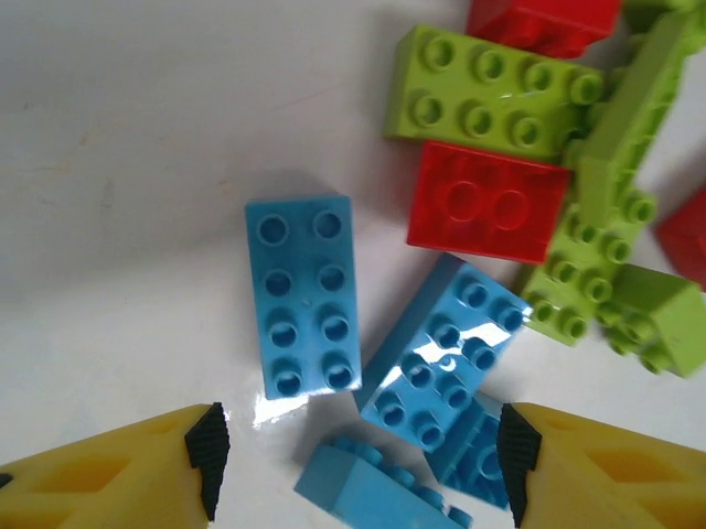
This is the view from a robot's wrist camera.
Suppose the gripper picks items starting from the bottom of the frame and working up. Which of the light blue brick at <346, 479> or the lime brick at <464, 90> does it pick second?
The lime brick.
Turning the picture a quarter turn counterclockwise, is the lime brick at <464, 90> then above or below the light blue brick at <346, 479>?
Above.
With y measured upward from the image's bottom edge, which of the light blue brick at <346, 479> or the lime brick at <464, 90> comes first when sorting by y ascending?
The light blue brick.
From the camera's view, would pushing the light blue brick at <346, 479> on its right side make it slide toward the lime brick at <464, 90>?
No.
